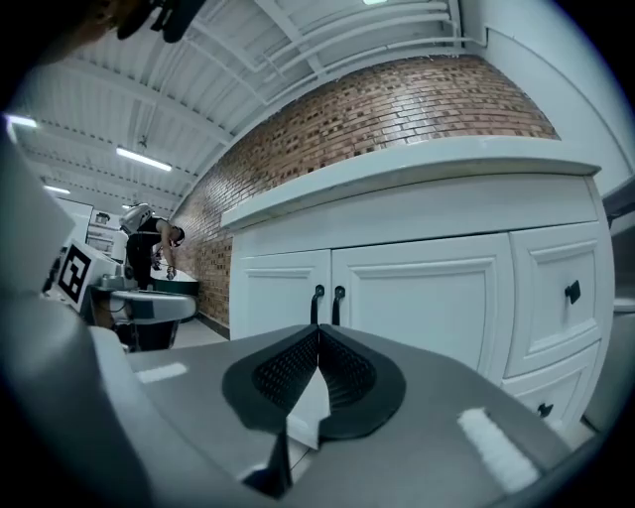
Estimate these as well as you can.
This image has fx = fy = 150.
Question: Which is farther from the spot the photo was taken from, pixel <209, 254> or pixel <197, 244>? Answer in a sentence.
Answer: In terms of distance to the camera, between pixel <209, 254> and pixel <197, 244> the larger belongs to pixel <197, 244>.

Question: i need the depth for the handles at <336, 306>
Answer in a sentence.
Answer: Measured from the camera, the handles at <336, 306> is 0.23 metres away.

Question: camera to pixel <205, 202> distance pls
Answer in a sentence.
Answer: Along the camera's viewing axis, pixel <205, 202> is 2.11 metres out.

